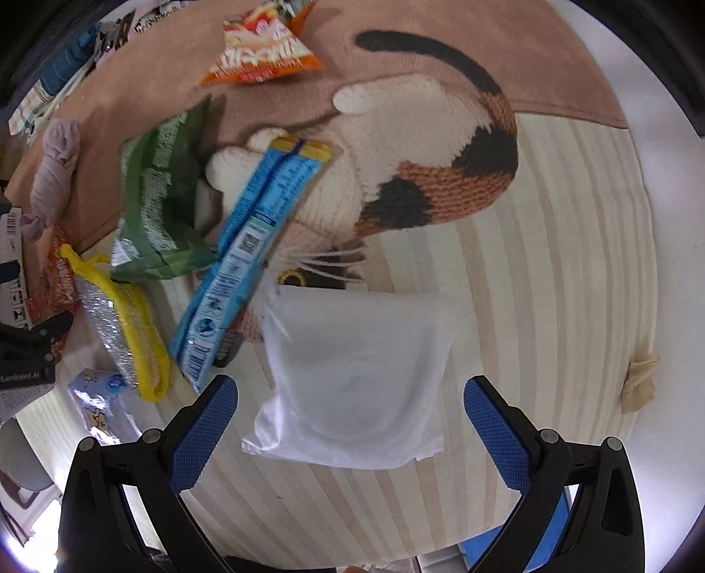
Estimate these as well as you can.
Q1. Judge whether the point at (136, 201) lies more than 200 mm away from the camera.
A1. no

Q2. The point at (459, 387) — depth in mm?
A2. Seen from the camera, the point at (459, 387) lies at a depth of 184 mm.

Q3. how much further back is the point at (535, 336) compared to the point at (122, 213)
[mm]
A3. The depth of the point at (535, 336) exceeds that of the point at (122, 213) by 70 mm.

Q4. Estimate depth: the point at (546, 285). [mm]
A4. Relative to the camera, the point at (546, 285) sits at a depth of 172 mm.

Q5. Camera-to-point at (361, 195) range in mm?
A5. The point at (361, 195) appears at a camera distance of 159 mm.

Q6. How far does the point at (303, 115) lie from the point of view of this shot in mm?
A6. The distance from the camera to the point at (303, 115) is 147 mm.

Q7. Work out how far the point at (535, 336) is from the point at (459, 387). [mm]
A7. The vector from the point at (535, 336) to the point at (459, 387) has a length of 76 mm.

